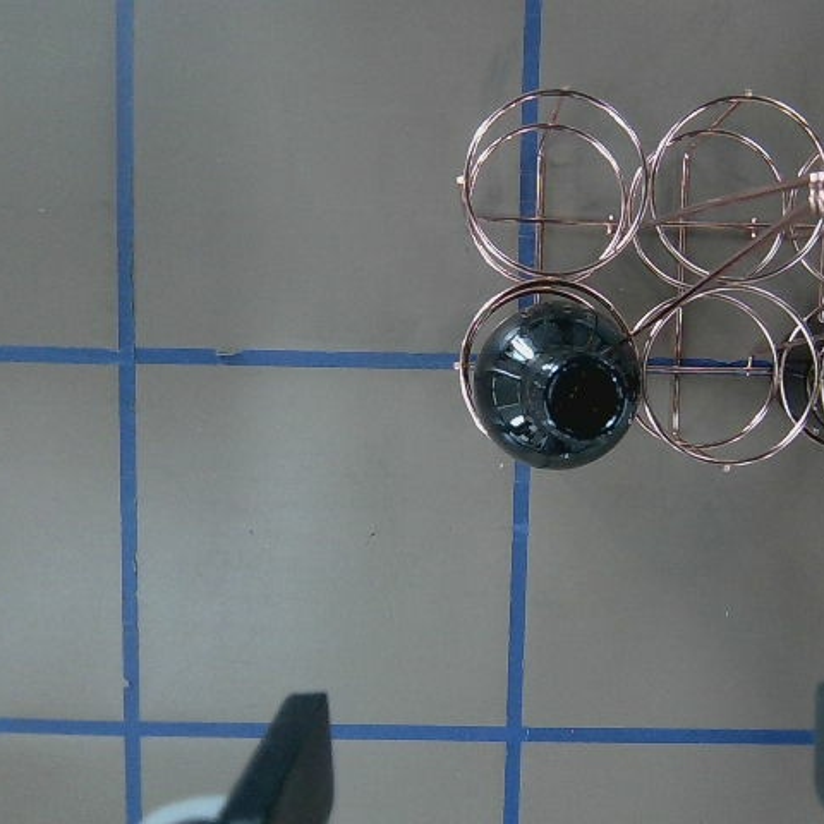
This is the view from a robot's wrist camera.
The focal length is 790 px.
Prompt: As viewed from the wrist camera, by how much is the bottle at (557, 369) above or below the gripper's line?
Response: Shift 6.4 cm up to line up.

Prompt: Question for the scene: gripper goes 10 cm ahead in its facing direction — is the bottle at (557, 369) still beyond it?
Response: no

